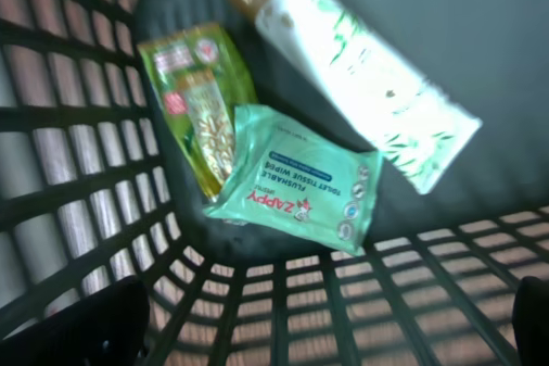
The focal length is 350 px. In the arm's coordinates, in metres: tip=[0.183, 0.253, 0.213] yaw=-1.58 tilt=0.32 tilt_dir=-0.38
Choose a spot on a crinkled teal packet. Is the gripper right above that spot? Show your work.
Crinkled teal packet: pixel (299, 186)
Going straight down, the gripper lands at: (297, 185)
Gap right in the image ≈ 0.002 m
Gap up in the image ≈ -0.001 m
Image right, in the arm's axes = (cos(yaw), sin(yaw)) = (cos(-1.58), sin(-1.58)) = (-0.009, -1.000)
Image up, in the arm's axes = (-sin(yaw), cos(yaw)) = (1.000, -0.009)
Move = gap right * image right + gap up * image up = 0.002 * (-0.009, -1.000) + (-0.001) * (1.000, -0.009) = (-0.001, -0.002) m
Goal = tip + move = (0.183, 0.253) + (-0.001, -0.002) = (0.182, 0.251) m
Length of the move = sqrt((-0.001)^2 + (-0.002)^2) = 0.002 m
Lined up (within 0.02 m)? 0.002 < 0.02, so yes
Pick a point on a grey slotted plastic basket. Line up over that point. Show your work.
Grey slotted plastic basket: pixel (406, 305)
Going straight down, the gripper lands at: (297, 185)
Gap right in the image ≈ 0.063 m
Gap up in the image ≈ -0.063 m
Image right, in the arm's axes = (cos(yaw), sin(yaw)) = (cos(-1.58), sin(-1.58)) = (-0.009, -1.000)
Image up, in the arm's axes = (-sin(yaw), cos(yaw)) = (1.000, -0.009)
Move = gap right * image right + gap up * image up = 0.063 * (-0.009, -1.000) + (-0.063) * (1.000, -0.009) = (-0.064, -0.062) m
Goal = tip + move = (0.183, 0.253) + (-0.064, -0.062) = (0.119, 0.191) m
Length of the move = sqrt((-0.064)^2 + (-0.062)^2) = 0.089 m
Lined up already (within 0.02 m)? 0.089 >= 0.02, so no
